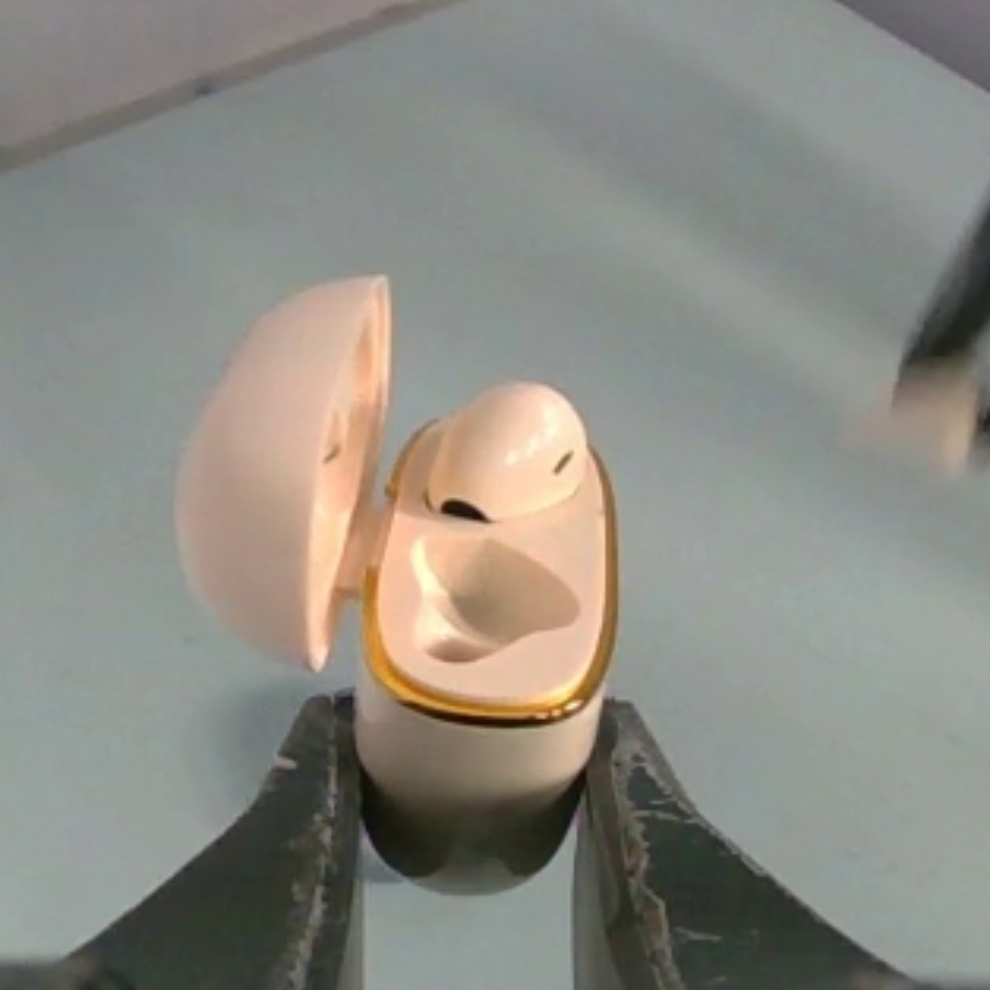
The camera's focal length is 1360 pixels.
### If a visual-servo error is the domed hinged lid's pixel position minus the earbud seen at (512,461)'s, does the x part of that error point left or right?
left

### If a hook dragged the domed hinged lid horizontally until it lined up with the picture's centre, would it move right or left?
right

